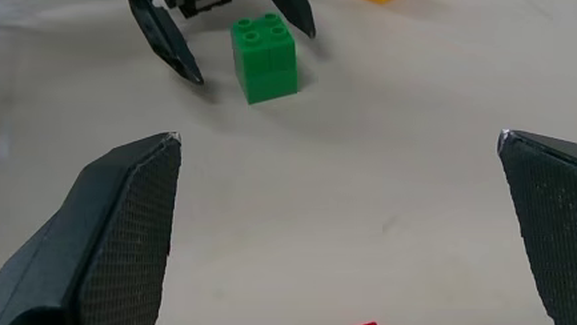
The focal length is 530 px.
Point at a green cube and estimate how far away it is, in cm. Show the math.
Pixel: (263, 41)
Opposite edges: (256, 19), (274, 98)
Span in pixels = sqrt((274 - 256)^2 + (98 - 19)^2) = 81 px
True span: about 4.6 cm
Distance from the camera = focal length * true span / span in pixels = 530 * 4.6 / 81 = 30.1 cm
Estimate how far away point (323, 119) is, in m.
0.293
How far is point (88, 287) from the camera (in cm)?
6.1
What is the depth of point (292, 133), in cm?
28.5
